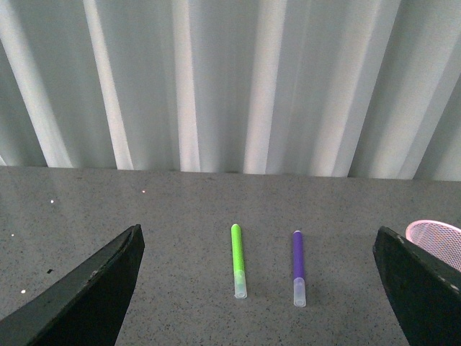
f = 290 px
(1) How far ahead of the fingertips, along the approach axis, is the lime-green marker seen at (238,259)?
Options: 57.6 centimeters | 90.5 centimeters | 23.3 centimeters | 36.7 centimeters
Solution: 23.3 centimeters
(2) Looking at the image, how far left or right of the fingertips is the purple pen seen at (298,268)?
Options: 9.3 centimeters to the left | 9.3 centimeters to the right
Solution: 9.3 centimeters to the right
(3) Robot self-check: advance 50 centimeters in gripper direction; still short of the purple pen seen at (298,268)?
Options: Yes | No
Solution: No
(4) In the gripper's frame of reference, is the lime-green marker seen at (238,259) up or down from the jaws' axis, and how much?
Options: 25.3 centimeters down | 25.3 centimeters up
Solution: 25.3 centimeters down
